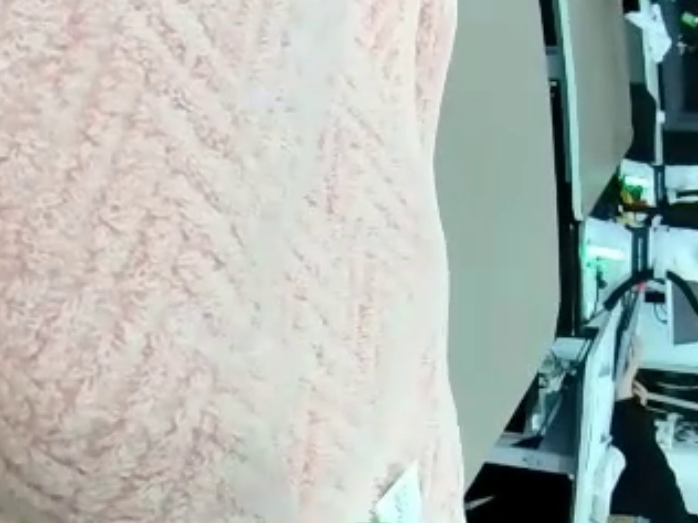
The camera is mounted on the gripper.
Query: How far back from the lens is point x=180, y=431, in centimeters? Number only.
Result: 12.4
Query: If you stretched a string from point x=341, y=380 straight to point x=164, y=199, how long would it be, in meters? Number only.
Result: 0.083
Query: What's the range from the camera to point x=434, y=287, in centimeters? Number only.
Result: 24.5
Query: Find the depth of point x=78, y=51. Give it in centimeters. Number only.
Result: 11.4
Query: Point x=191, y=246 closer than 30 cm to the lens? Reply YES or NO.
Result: YES
